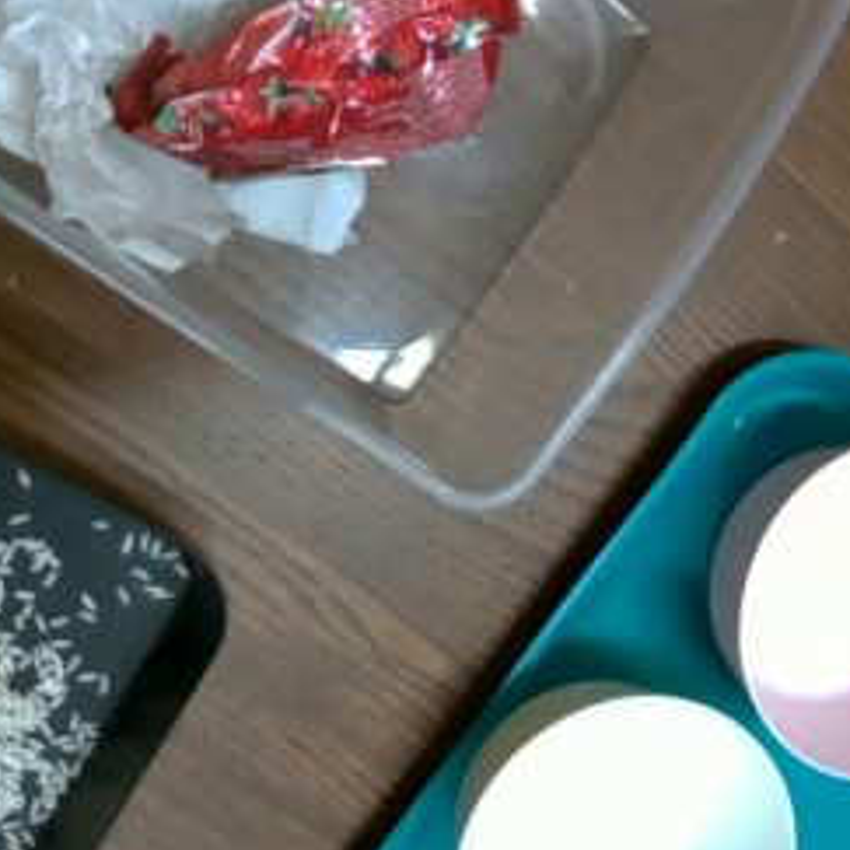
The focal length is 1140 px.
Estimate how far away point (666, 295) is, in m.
0.30
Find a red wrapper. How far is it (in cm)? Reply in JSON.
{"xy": [344, 78], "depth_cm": 31.0}
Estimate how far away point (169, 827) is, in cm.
38.3
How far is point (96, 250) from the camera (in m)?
0.28
